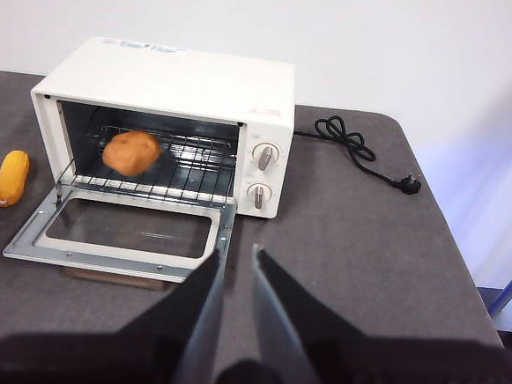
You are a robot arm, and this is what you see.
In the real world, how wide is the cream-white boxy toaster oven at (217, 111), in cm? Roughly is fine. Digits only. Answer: 36
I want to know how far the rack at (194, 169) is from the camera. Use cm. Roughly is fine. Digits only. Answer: 72
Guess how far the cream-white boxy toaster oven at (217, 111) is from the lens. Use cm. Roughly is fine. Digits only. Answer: 54
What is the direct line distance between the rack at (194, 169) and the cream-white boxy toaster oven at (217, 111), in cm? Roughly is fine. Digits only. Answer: 20
